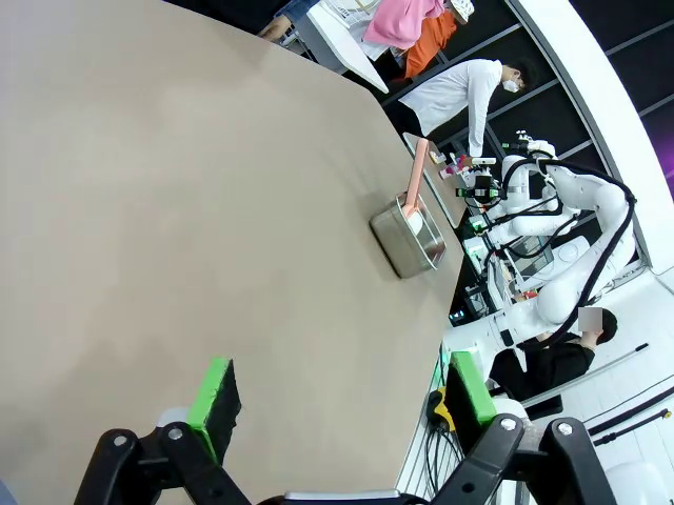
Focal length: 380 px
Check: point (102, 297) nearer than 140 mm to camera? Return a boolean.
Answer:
false
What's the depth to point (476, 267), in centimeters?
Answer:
203 cm
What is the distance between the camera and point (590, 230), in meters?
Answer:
4.11 m
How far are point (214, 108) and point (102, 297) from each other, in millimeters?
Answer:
248 mm
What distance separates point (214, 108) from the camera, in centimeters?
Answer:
36 cm
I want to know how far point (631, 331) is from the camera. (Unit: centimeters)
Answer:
299 cm
